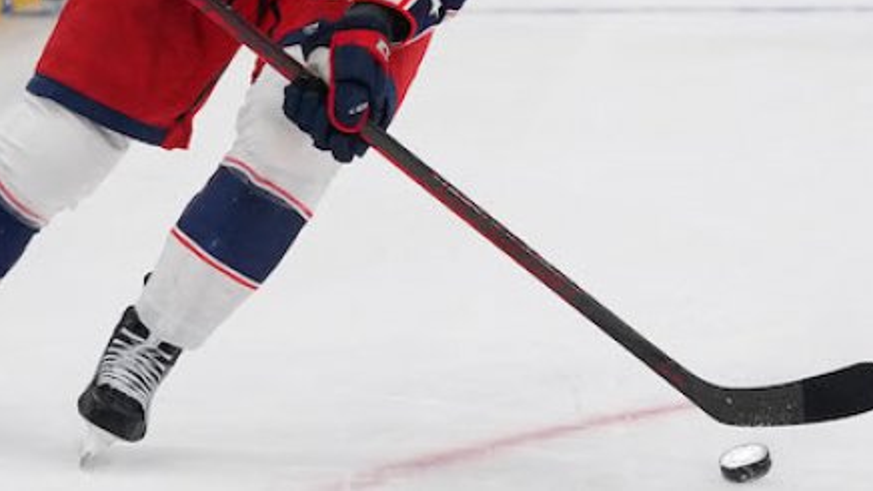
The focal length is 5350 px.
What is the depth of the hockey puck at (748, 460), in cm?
524.8
